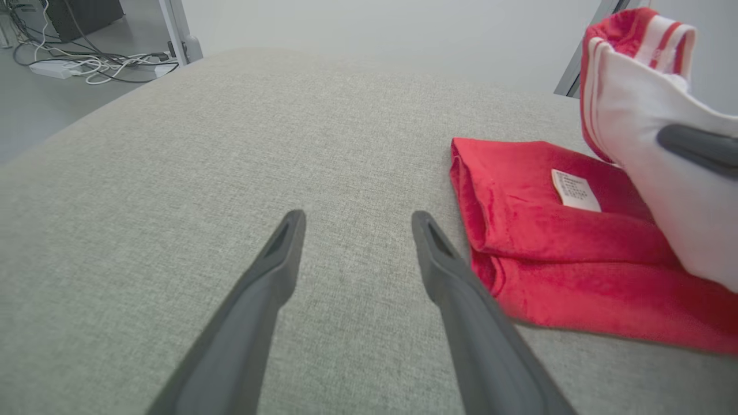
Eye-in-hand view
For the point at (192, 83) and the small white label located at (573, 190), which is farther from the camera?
the point at (192, 83)
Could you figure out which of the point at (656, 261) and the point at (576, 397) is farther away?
the point at (656, 261)
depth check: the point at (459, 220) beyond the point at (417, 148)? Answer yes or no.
no
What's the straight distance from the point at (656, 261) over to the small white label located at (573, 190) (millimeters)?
~60 mm
